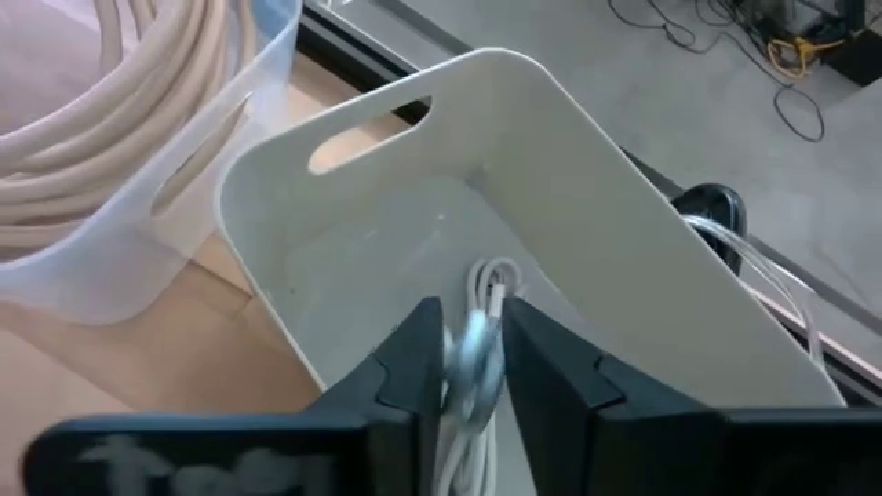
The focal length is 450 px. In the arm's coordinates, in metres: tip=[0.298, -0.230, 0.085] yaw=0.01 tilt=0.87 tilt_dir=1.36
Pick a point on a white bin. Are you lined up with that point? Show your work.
White bin: pixel (553, 179)
Where the gripper would land if it went straight down: (407, 389)
Gap right in the image ≈ 0.057 m
Gap up in the image ≈ 0.087 m
Image right, in the arm's axes = (cos(yaw), sin(yaw)) = (cos(0.01), sin(0.01)) = (1.000, 0.010)
Image up, in the arm's axes = (-sin(yaw), cos(yaw)) = (-0.010, 1.000)
Move = gap right × image right + gap up × image up = 0.057 × (1.000, 0.010) + 0.087 × (-0.010, 1.000) = (0.056, 0.088) m
New position = tip + move = (0.298, -0.230) + (0.056, 0.088) = (0.354, -0.142) m
Distance to move = √(0.056² + 0.088²) = 0.104 m
Lined up (within 0.02 m)? 0.104 ≥ 0.02, so no
